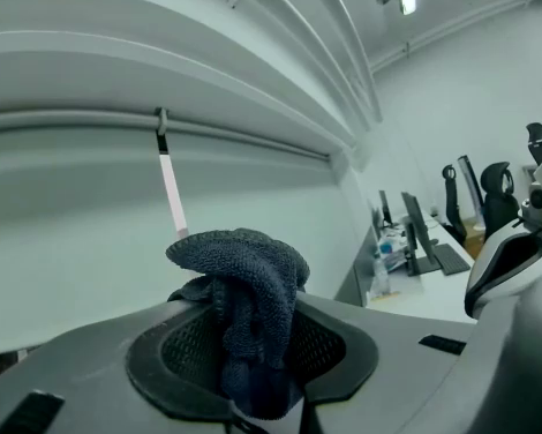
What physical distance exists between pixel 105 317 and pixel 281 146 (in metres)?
1.214

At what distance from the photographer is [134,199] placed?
0.410m

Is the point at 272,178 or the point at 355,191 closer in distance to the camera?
the point at 272,178

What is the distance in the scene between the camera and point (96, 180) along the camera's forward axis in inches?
13.08

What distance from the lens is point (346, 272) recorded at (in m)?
1.408

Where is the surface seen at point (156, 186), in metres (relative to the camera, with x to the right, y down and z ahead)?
(-0.360, -0.095, 0.472)

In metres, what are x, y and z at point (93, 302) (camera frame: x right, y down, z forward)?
(-0.410, 0.217, 0.268)

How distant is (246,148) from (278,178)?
0.265 meters

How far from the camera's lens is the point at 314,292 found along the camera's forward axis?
962 millimetres

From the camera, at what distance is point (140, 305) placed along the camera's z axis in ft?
1.158

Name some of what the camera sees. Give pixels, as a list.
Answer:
- cloth (247,306)

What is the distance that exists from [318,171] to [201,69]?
1.317 m

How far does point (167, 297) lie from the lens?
16.28 inches

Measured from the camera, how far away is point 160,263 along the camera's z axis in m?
0.428

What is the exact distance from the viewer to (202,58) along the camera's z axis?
0.517m

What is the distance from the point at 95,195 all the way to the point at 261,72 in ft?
2.956

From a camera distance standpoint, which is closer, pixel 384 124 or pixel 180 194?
pixel 180 194
